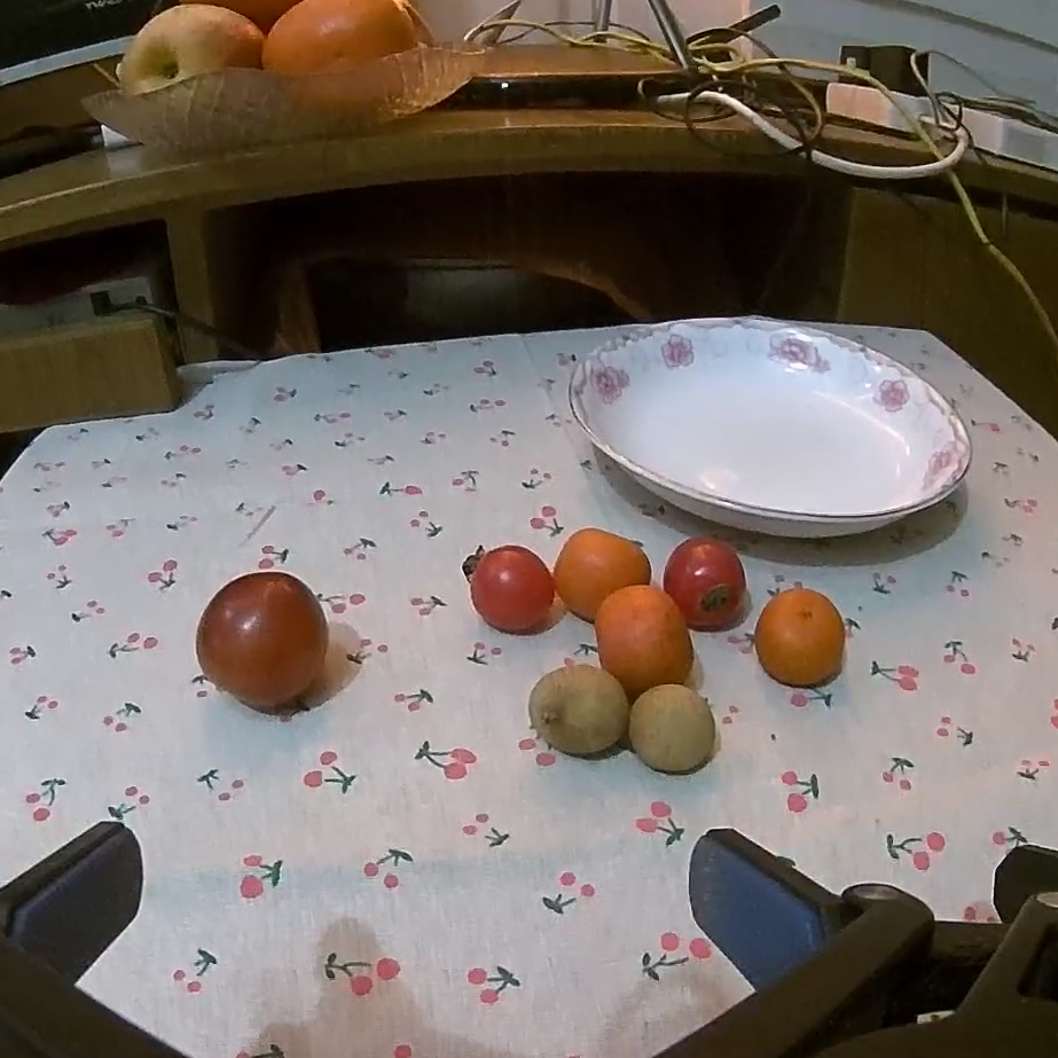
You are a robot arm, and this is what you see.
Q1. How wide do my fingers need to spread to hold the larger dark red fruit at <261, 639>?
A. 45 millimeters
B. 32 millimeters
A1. A. 45 millimeters

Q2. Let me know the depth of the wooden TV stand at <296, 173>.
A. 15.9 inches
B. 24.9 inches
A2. A. 15.9 inches

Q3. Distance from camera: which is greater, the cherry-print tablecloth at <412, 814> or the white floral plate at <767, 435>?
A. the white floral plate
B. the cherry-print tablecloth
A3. A. the white floral plate

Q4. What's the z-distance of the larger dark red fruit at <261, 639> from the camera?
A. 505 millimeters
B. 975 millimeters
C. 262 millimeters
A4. C. 262 millimeters

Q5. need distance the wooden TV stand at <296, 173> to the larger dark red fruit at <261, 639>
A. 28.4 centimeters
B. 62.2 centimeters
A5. A. 28.4 centimeters

